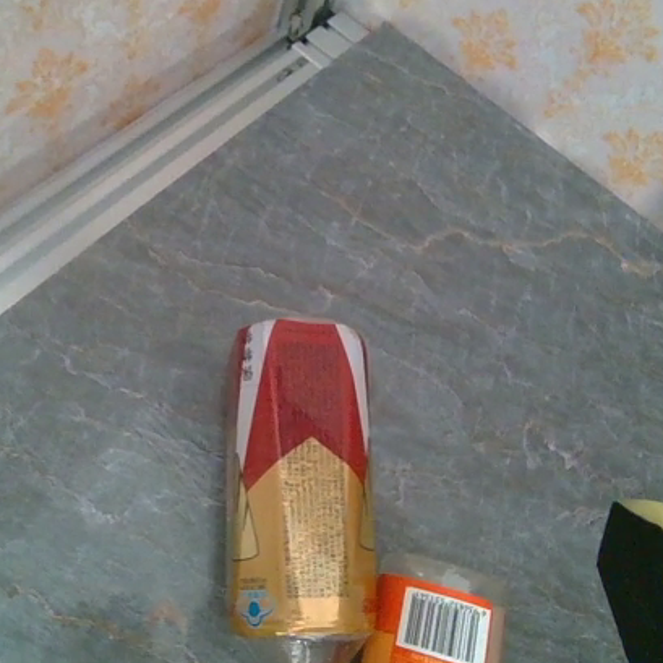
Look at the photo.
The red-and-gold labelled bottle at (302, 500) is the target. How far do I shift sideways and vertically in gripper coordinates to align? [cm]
0.7 centimetres right, then 12.4 centimetres down
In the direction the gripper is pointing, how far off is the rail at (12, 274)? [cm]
25.8 centimetres
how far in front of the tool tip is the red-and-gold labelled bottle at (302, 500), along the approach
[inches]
5.5 inches
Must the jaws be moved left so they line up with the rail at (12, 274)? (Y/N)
Y
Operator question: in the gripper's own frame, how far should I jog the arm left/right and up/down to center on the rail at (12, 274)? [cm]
15.5 centimetres left, then 7.2 centimetres down
